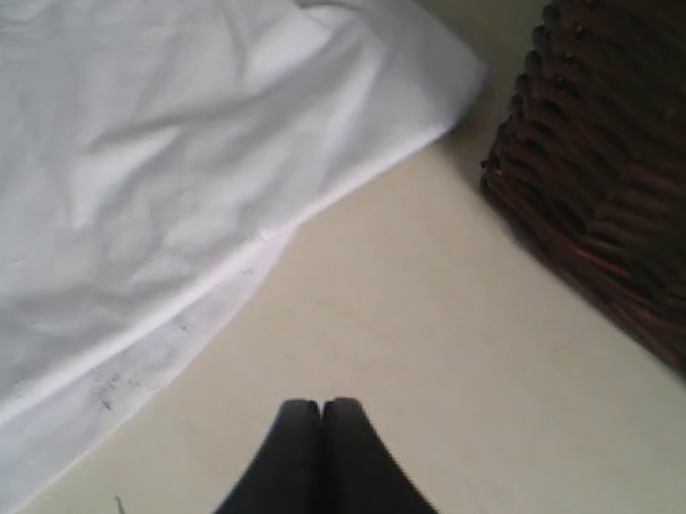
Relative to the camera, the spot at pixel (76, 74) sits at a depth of 396 millimetres.
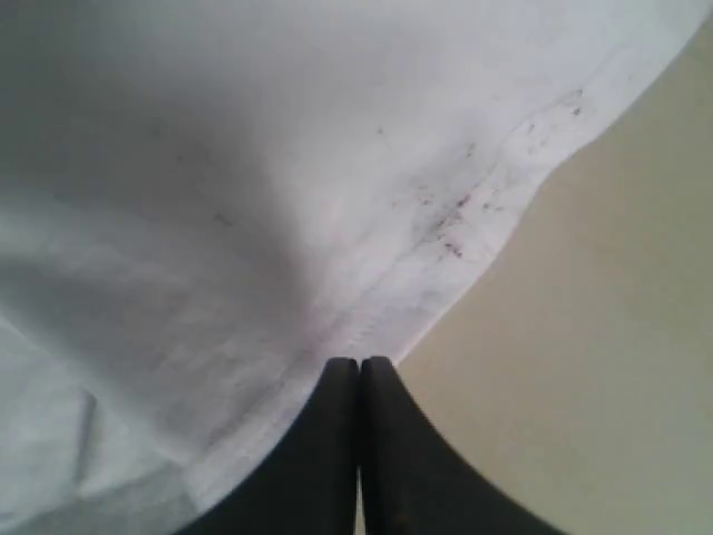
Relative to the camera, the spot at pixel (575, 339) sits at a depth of 151 millimetres.
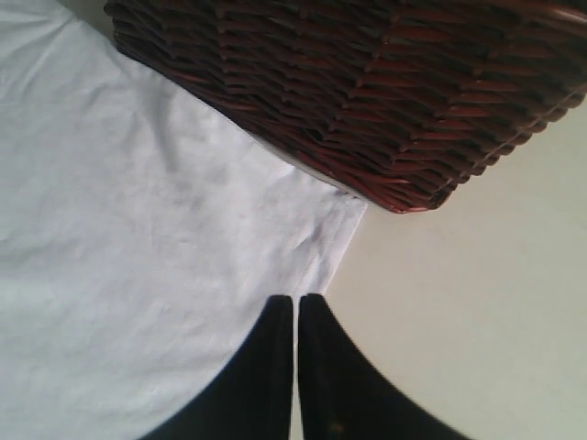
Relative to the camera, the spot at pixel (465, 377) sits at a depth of 319 millimetres.
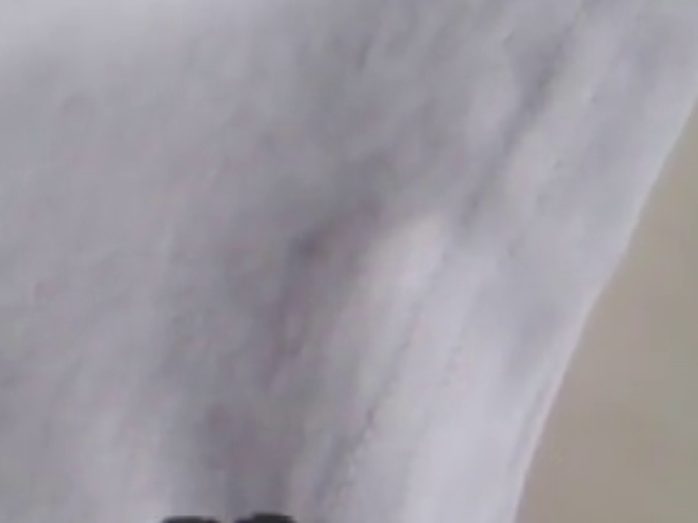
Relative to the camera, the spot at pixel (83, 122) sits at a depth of 174 millimetres.
